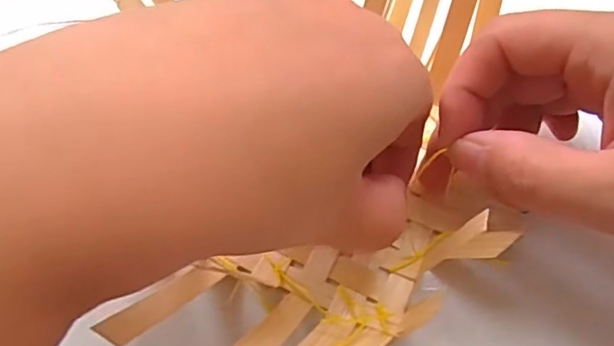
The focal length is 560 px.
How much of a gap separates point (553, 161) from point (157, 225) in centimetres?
11.1

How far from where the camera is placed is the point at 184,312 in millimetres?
197

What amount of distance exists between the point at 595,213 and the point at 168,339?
0.14 m

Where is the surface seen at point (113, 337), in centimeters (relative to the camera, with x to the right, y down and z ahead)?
(-4.5, 3.8, 14.4)

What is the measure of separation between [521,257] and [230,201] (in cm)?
13.1

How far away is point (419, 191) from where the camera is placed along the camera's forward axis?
214 mm

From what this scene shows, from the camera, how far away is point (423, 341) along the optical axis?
189 millimetres

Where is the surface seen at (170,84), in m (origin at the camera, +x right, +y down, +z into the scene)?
(-0.027, -0.018, 0.114)

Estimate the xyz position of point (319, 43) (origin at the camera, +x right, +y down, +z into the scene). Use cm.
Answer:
(0.3, -3.1, 13.0)

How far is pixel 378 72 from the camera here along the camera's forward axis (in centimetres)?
13.9

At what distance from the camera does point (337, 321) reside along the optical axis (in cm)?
18.8

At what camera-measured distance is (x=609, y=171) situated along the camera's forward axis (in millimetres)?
146

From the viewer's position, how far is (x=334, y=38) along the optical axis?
5.26 inches

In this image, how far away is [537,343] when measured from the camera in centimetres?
18.8

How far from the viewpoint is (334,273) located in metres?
0.20
